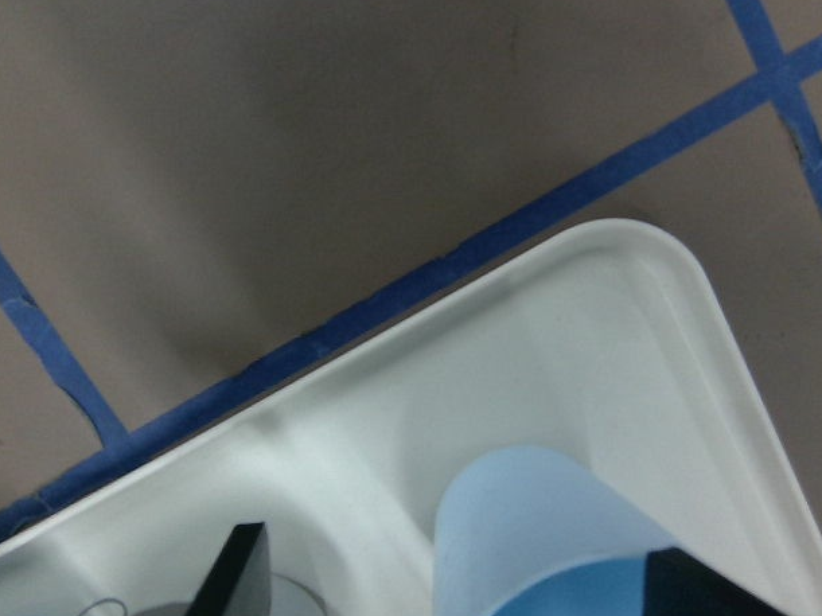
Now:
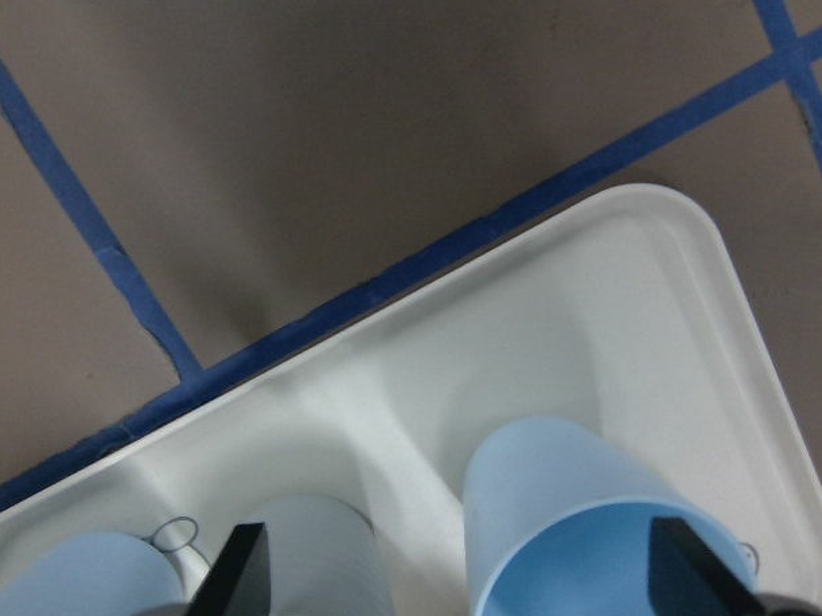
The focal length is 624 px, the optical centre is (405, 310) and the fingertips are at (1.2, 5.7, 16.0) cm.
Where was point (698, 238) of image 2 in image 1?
[682, 278]
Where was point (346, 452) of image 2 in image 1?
[294, 521]
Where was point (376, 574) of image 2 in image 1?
out of view
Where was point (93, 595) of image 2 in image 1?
out of view
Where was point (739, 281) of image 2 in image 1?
[727, 324]
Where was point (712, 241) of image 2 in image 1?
[697, 281]
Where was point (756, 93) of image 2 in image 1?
[741, 116]
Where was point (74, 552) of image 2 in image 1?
out of view
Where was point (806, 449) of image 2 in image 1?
[799, 486]
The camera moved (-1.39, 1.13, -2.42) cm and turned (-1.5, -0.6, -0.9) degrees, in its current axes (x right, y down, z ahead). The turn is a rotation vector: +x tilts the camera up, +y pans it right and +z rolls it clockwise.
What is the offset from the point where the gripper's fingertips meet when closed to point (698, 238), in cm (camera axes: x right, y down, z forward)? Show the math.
Match in image 1: (682, 278)
Lens distortion: small
Without the rotation = (682, 278) rotated by (1.5, 0.6, 0.9) degrees = (691, 266)
Shift in y = 266 - 238 = 28 px
Pixels from centre = 266 - 310 = -44 px
Depth = (focal length · move down - pixels from centre · move ahead) / shift = (624 · 1.13 - (-44) · (-2.42)) / 28 = (705.12 - 106.48) / 28 = 598.64 / 28 = 21.4 cm
Right of the camera = (x - centre x) · depth / focal length = (698 - 405) · 21.4 / 624 = 10.0 cm
Down from the camera = (y - centre y) · depth / focal length = (238 - 310) · 21.4 / 624 = -2.5 cm
From the fingertips = (right, down, depth) - fingertips = (10.0, -2.5, 21.4) - (1.2, 5.7, 16.0) = (8.8, -8.2, 5.4) cm
Between the fingers? no
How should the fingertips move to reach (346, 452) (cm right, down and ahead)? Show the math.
Match in image 1: (294, 521)
Lens distortion: small
Without the rotation = (294, 521) rotated by (1.5, 0.6, 0.9) degrees = (298, 501)
Shift in y = 501 - 452 = 49 px
Pixels from centre = 501 - 310 = 191 px
Depth = (focal length · move down - pixels from centre · move ahead) / shift = (624 · 1.13 - 191 · (-2.42)) / 49 = (705.12 - (-462.22)) / 49 = 1167.34 / 49 = 23.8 cm
Right of the camera = (x - centre x) · depth / focal length = (346 - 405) · 23.8 / 624 = -2.3 cm
Down from the camera = (y - centre y) · depth / focal length = (452 - 310) · 23.8 / 624 = 5.4 cm
From the fingertips = (right, down, depth) - fingertips = (-2.3, 5.4, 23.8) - (1.2, 5.7, 16.0) = (-3.5, -0.3, 7.8) cm
Between the fingers? no
